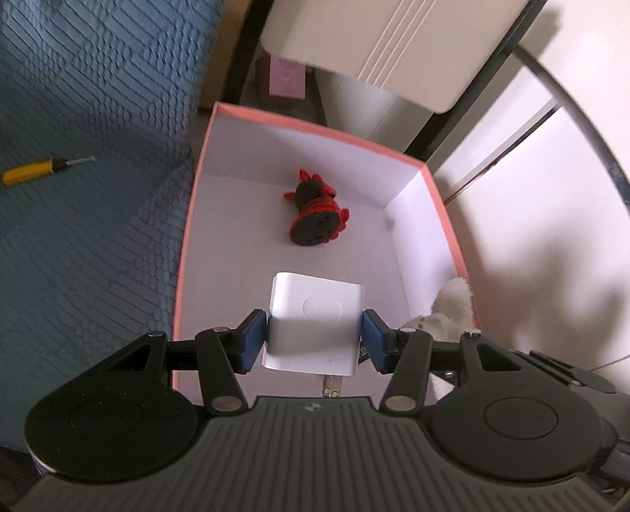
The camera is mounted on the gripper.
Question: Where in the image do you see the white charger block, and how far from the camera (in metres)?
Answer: (x=315, y=331), 0.138 m

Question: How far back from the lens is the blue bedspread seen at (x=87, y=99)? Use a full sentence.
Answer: Measured from the camera, the blue bedspread seen at (x=87, y=99) is 0.231 m away.

